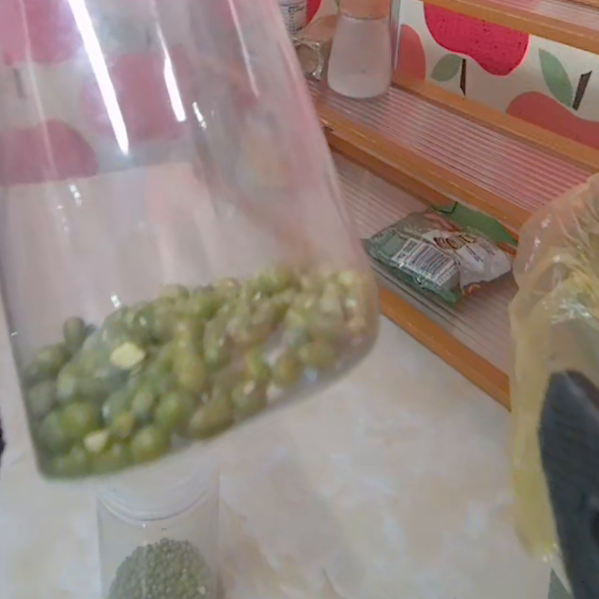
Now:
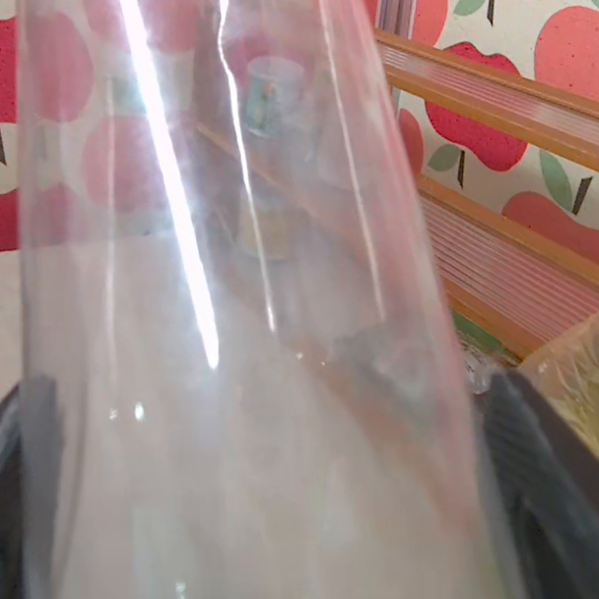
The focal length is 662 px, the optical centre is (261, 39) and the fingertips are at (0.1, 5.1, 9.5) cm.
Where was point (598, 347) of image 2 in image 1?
[598, 203]
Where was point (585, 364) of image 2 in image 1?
[586, 217]
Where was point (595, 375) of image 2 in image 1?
[595, 228]
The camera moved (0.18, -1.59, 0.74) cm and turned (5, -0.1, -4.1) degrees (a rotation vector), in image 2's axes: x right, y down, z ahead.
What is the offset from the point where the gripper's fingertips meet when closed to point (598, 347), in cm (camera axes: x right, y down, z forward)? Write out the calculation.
Same point in image 1: (598, 203)
Lens distortion: small, but non-square pixels can throw off triangulation
Depth by eye ≈ 26.5 cm
Right of the camera ≈ 13.5 cm
Down from the camera ≈ 11.5 cm
Offset = (right, down, depth) − fingertips = (13.5, 11.5, 26.5) − (0.1, 5.1, 9.5) = (13.4, 6.4, 17.0) cm
Would the fingertips close on that exact spot? no
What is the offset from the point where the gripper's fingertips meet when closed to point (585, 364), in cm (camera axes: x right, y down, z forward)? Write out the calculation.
Same point in image 1: (586, 217)
Lens distortion: small, but non-square pixels can throw off triangulation
Depth by eye ≈ 25.5 cm
Right of the camera ≈ 12.5 cm
Down from the camera ≈ 11.7 cm
Offset = (right, down, depth) − fingertips = (12.5, 11.7, 25.5) − (0.1, 5.1, 9.5) = (12.4, 6.6, 16.0) cm
Would the fingertips close on that exact spot? no
